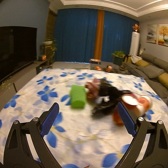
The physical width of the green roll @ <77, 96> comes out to 2.3 in.
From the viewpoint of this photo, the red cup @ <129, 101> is 7.2 in away.
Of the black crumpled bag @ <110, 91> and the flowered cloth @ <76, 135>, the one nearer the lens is the flowered cloth.
